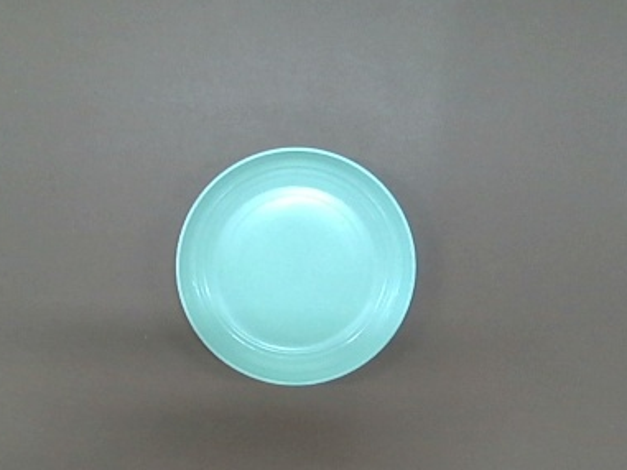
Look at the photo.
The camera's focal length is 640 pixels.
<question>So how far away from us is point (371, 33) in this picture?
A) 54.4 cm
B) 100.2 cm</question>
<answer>A)</answer>
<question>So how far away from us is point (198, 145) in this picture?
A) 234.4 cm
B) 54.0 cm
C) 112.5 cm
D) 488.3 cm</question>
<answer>B)</answer>
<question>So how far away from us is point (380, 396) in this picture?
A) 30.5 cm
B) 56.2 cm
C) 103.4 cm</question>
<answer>B)</answer>
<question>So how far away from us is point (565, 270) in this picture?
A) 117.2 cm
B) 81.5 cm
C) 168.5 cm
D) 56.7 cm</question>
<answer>D)</answer>
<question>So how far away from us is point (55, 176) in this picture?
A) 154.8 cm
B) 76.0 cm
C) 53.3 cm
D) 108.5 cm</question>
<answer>C)</answer>
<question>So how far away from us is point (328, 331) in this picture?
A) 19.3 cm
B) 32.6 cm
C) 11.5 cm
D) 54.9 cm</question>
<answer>D)</answer>
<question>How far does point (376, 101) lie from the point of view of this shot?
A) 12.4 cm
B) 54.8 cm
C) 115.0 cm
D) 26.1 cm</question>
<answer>B)</answer>
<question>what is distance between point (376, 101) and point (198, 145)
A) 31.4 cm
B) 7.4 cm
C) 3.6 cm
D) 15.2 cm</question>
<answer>D)</answer>
